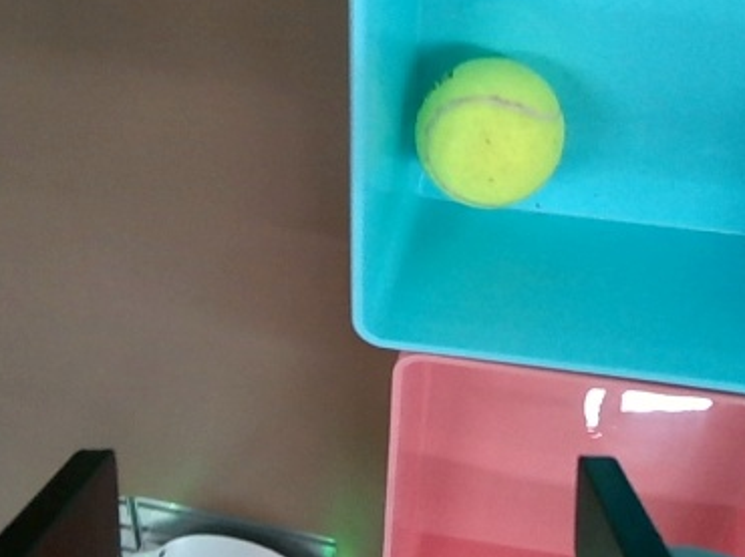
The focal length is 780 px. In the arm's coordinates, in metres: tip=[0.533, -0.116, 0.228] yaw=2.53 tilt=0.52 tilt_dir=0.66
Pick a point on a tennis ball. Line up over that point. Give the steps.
Tennis ball: at (488, 127)
Where the gripper would land: (448, 72)
Error right in the picture ≈ 0.018 m
Error up in the picture ≈ -0.015 m
Picture right, in the arm's axes = (cos(yaw), sin(yaw)) = (cos(2.53), sin(2.53)) = (-0.819, 0.574)
Picture up, in the arm's axes = (-sin(yaw), cos(yaw)) = (-0.574, -0.819)
Move = error right × picture right + error up × picture up = 0.018 × (-0.819, 0.574) + (-0.015) × (-0.574, -0.819) = (-0.006, 0.023) m
Target = tip + move = (0.533, -0.116) + (-0.006, 0.023) = (0.527, -0.093) m
Distance to move = √((-0.006)² + 0.023²) = 0.024 m
Lined up already (within 0.02 m)? 0.024 ≥ 0.02, so no
